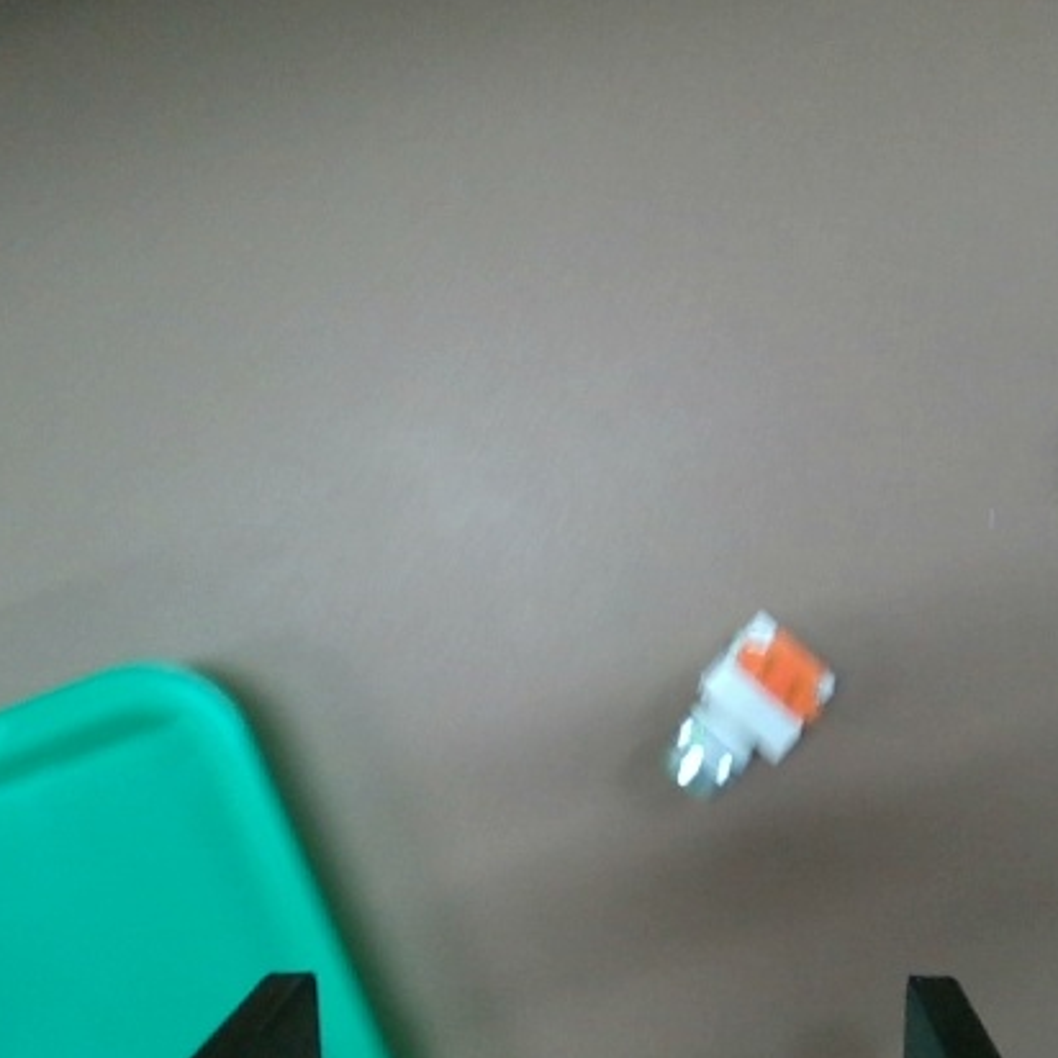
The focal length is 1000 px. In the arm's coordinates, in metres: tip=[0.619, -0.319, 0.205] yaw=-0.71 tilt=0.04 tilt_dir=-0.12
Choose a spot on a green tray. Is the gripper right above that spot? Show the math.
Green tray: at (80, 879)
Going straight down, the gripper lands at: (633, 749)
Offset right in the image ≈ -0.208 m
Offset up in the image ≈ -0.043 m
Image right, in the arm's axes = (cos(yaw), sin(yaw)) = (cos(-0.71), sin(-0.71)) = (0.758, -0.652)
Image up, in the arm's axes = (-sin(yaw), cos(yaw)) = (0.652, 0.758)
Move = offset right · image right + offset up · image up = -0.208 · (0.758, -0.652) + (-0.043) · (0.652, 0.758) = (-0.186, 0.103) m
New position = tip + move = (0.619, -0.319) + (-0.186, 0.103) = (0.433, -0.216) m
Distance to move = √((-0.186)² + 0.103²) = 0.213 m
Lined up (within 0.02 m)? 0.213 ≥ 0.02, so no
